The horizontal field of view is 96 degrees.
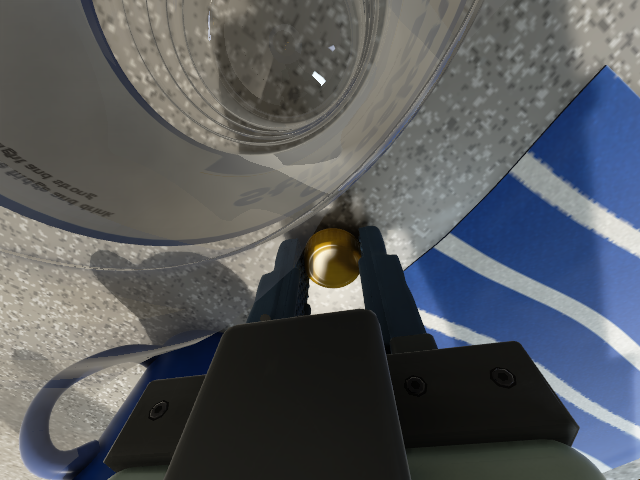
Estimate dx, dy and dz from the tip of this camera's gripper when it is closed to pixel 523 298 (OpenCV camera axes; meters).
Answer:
(0.117, 0.028, 0.016)

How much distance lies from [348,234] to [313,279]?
30 millimetres

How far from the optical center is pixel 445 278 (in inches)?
6.69

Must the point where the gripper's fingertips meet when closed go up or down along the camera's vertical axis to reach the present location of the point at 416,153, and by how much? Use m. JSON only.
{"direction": "up", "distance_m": 0.049}

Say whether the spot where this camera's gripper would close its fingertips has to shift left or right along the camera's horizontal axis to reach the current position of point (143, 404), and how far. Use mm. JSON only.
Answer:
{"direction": "left", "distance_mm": 51}

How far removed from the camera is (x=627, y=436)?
0.24 m

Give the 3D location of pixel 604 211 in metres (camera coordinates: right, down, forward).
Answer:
(0.146, -0.015, 0.147)

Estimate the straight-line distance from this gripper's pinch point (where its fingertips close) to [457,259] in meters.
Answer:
0.07

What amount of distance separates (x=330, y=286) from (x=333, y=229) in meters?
0.03

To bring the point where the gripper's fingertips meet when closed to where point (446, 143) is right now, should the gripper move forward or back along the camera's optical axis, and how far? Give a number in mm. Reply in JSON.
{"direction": "back", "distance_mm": 23}

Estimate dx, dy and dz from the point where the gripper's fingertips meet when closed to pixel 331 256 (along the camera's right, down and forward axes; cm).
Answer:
(-0.1, 0.1, -1.3)

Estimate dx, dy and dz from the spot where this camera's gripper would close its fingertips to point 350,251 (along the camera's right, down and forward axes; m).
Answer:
(0.008, -0.002, -0.015)

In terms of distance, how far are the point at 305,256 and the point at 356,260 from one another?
0.03m

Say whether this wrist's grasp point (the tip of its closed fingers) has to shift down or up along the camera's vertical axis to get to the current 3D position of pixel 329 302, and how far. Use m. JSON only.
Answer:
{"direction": "down", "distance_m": 0.032}

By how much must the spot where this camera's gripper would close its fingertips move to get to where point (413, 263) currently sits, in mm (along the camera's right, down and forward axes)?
(47, 6, 7)

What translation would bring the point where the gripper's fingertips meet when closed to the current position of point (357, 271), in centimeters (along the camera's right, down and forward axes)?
(1.2, 0.9, -0.9)

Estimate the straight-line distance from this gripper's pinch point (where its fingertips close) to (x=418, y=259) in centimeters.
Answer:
5.0

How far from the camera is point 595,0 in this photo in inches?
4.26

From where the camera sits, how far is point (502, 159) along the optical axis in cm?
13.7

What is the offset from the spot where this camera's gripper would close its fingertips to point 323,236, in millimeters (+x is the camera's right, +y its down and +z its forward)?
(-5, -10, -12)
